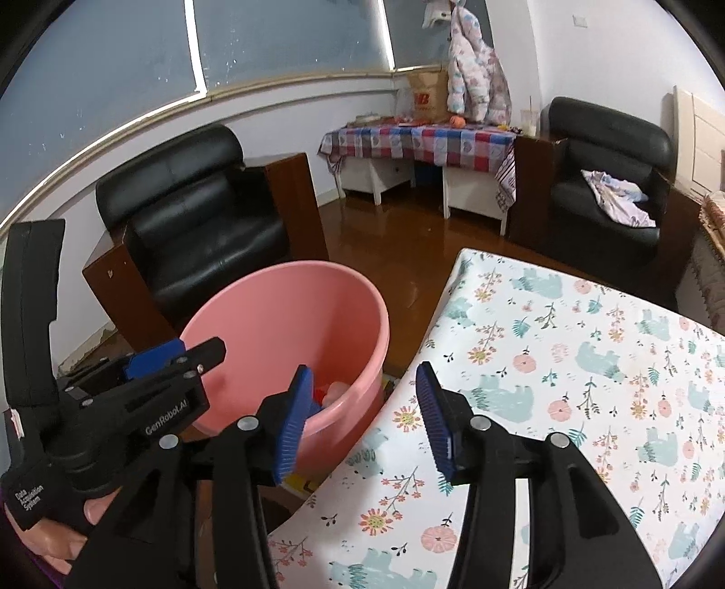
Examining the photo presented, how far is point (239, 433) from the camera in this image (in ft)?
0.230

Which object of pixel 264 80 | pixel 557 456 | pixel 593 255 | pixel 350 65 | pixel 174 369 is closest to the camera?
pixel 557 456

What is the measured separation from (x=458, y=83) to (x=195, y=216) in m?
1.517

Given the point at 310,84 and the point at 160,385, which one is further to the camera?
the point at 310,84

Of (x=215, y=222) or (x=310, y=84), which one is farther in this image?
(x=310, y=84)

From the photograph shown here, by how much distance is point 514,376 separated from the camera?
215mm

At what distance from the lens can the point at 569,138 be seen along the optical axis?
1032 mm

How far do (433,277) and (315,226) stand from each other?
1.756ft

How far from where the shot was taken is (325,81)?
146.7 cm

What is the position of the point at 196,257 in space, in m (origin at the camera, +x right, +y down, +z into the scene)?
(-0.599, -0.148, 0.864)

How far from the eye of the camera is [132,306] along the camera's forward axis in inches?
26.38

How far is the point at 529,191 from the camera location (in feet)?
3.301

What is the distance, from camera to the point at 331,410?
178 millimetres

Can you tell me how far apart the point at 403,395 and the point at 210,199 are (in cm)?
130.0

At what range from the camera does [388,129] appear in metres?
1.388

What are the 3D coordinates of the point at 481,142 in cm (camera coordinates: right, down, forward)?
(54.9, -72.6, 107.0)

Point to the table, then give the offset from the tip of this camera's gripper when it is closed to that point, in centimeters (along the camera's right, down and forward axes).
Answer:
(567, 363), offset (19.3, 2.5, 8.1)

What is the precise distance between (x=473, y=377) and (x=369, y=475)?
0.392 feet
